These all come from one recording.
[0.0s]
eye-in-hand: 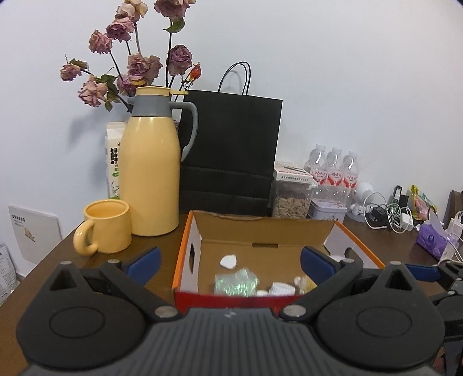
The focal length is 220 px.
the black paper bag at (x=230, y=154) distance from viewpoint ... 55 cm.
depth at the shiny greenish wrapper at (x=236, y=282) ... 27 cm.
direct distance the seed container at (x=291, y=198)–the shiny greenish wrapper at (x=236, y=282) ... 35 cm.
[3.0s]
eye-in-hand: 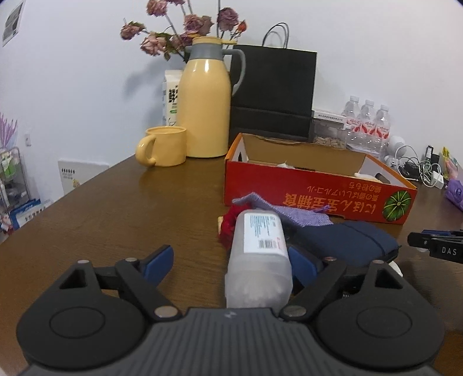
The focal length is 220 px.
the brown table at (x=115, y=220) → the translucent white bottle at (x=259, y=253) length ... 22 cm.
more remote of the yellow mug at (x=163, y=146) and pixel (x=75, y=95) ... Pixel (x=75, y=95).
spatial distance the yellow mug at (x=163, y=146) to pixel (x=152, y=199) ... 16 cm.
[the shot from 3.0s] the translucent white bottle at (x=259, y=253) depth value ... 13 cm.
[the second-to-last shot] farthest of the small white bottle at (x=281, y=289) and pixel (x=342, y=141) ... Pixel (x=342, y=141).
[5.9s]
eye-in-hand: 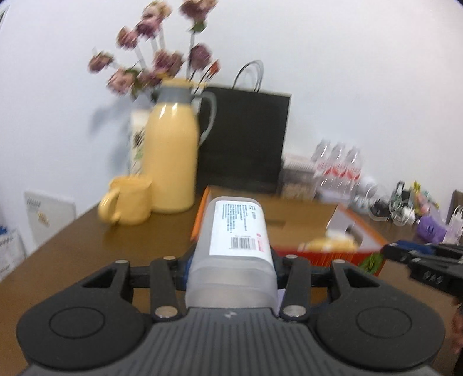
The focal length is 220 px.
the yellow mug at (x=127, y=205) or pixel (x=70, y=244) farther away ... The yellow mug at (x=127, y=205).
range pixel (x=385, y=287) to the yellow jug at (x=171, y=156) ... 46 cm.
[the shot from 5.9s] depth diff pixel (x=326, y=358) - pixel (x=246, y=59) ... -60 cm.
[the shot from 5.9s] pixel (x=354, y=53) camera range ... 60 cm.
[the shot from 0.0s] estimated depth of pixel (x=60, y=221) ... 72 cm.
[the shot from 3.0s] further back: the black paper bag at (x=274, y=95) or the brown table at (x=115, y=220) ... The black paper bag.
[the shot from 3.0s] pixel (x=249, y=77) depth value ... 59 cm.
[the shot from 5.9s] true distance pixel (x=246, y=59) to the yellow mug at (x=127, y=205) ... 58 cm.
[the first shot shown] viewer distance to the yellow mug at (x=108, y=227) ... 35 cm.
